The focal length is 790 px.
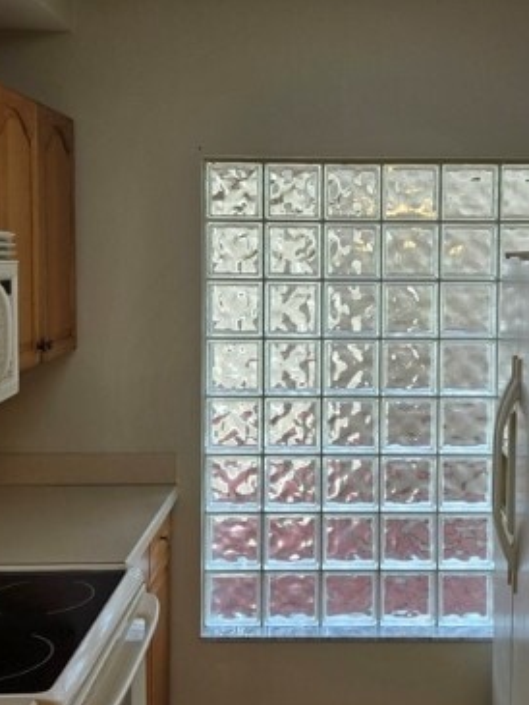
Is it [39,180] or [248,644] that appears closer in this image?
[39,180]

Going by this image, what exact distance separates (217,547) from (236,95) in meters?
1.51

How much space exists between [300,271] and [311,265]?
0.04m

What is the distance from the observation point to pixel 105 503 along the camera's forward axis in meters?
2.54

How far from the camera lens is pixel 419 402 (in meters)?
2.66

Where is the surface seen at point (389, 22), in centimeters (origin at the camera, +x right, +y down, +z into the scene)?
(41, -108, 248)

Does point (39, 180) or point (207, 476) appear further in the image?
point (207, 476)

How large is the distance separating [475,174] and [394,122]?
0.33 metres

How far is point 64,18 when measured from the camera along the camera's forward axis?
8.26 ft

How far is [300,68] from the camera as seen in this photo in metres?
2.53

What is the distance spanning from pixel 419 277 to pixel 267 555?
1.07 metres

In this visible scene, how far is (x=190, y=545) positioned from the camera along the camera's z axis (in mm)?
2721

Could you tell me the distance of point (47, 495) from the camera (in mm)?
2638

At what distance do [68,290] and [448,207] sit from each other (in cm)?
127

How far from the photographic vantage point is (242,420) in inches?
107

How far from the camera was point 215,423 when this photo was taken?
2728 mm

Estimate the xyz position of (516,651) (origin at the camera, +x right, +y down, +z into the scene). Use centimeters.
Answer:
(72, 84, 225)

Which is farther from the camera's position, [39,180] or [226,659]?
[226,659]

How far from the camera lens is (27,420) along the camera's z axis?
2.72 metres

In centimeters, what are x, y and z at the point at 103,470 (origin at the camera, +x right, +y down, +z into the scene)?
(-52, 38, 273)

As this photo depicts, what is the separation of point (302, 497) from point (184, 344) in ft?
2.14
